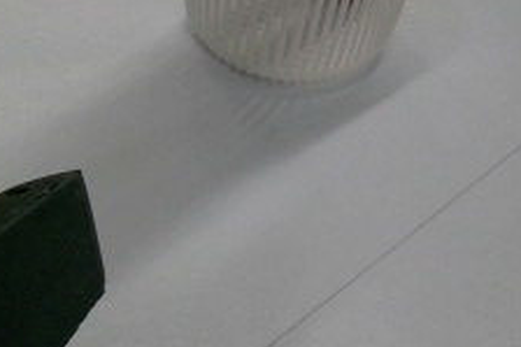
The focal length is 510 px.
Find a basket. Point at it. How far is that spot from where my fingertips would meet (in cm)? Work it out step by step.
Where the fingertips would meet: at (334, 213), depth ≈ 10.8 cm
Basket: at (298, 12), depth ≈ 23.6 cm
Forward = object depth - fingertip depth = 23.6 - 10.8 = 12.8 cm
Right of the fingertips ≈ -1.1 cm
Down from the fingertips ≈ -10.0 cm
Straight-line distance = √(forward² + right² + down²) = √(12.8² + (-1.1)² + (-10.0)²) = 16.3 cm
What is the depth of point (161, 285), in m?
0.198
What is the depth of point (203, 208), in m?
0.221
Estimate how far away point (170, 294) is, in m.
0.196
